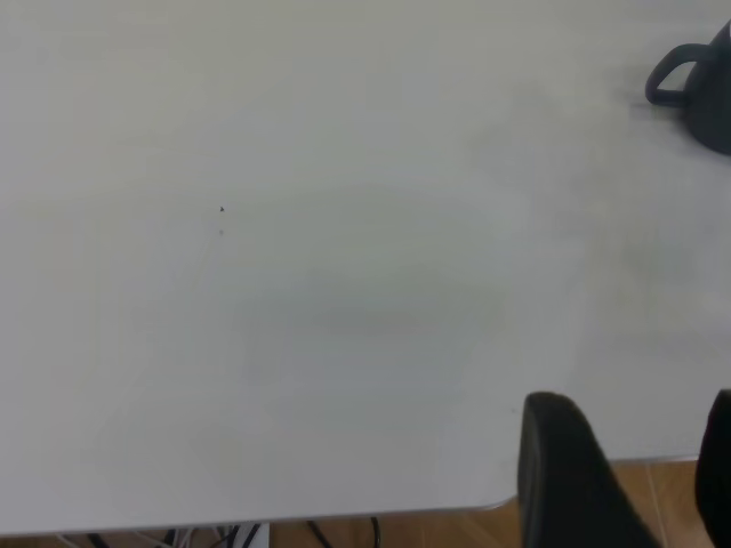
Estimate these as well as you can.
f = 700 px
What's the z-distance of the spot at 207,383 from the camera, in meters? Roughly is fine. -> 0.49 meters.
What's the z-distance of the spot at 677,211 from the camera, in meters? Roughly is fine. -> 0.55 meters.
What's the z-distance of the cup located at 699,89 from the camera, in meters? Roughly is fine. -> 0.55 meters.
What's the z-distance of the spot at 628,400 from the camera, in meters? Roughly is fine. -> 0.48 meters.
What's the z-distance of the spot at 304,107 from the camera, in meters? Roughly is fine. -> 0.60 meters.
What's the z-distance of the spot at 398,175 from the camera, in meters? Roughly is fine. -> 0.57 meters.
